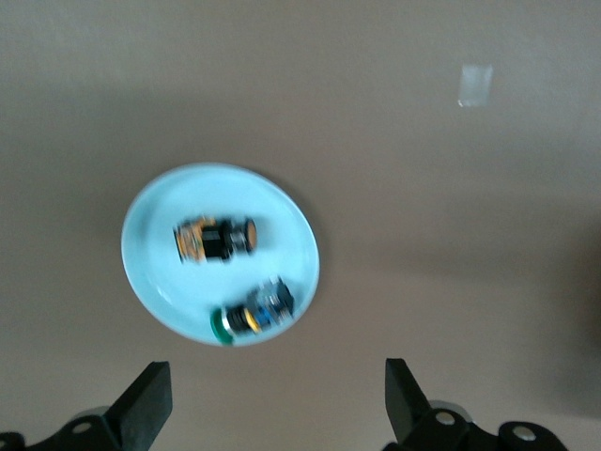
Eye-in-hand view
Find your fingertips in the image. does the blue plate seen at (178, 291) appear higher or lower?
Higher
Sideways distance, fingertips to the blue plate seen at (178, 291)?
Left by 11.7 cm
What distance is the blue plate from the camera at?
37.1 cm
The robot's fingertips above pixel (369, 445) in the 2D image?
Yes
